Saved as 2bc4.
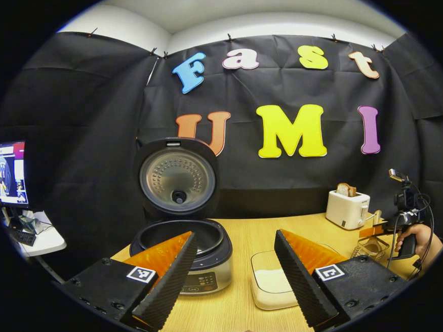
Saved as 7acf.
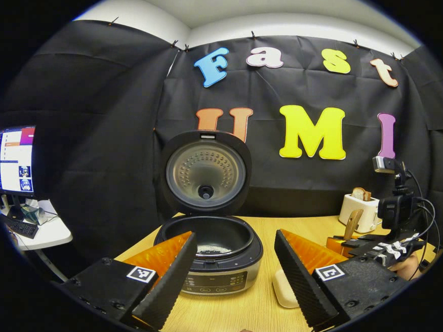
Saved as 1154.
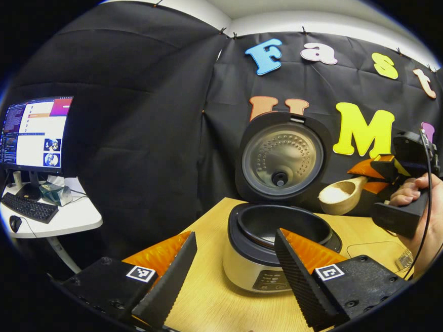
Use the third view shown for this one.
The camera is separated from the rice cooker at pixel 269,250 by 19 cm.
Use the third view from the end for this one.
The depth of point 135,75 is 79 cm.
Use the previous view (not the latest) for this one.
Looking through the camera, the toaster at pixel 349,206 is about 49 cm away.
